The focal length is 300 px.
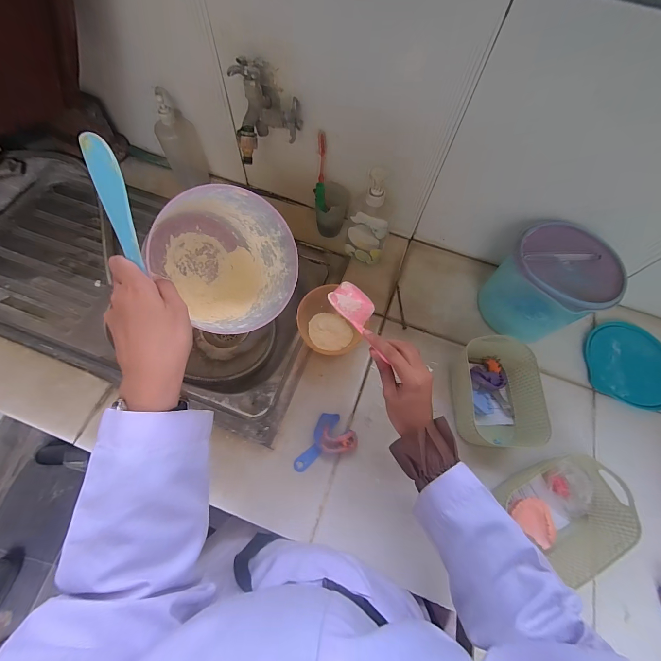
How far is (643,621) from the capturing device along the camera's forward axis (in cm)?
42.3

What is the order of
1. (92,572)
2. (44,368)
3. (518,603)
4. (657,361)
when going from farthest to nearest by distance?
(657,361) → (44,368) → (518,603) → (92,572)

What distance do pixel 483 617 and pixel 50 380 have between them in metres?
0.697

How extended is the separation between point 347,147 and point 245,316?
391mm

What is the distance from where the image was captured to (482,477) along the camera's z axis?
19.16 inches

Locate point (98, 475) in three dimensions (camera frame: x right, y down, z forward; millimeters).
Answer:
(-183, 114, 240)

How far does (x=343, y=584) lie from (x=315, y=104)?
0.702m

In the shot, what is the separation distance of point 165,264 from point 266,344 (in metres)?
0.300

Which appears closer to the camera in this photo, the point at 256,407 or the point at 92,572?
the point at 92,572

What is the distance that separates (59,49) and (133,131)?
255 millimetres

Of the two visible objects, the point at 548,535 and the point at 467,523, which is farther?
the point at 548,535

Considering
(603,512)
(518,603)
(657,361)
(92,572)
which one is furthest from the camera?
(657,361)

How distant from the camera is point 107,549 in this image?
23.2 centimetres

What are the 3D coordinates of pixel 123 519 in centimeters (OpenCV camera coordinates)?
(-16.0, 14.7, 23.5)

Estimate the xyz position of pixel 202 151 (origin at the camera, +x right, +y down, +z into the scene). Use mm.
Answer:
(-283, -394, 670)

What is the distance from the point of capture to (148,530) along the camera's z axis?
24.3cm

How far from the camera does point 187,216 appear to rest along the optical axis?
432 mm

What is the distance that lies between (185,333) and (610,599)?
0.669m

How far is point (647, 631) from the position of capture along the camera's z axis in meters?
0.420

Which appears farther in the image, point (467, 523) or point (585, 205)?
point (585, 205)

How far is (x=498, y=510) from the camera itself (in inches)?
12.60

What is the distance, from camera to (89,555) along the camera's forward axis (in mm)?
229

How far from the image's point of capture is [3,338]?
53.4cm
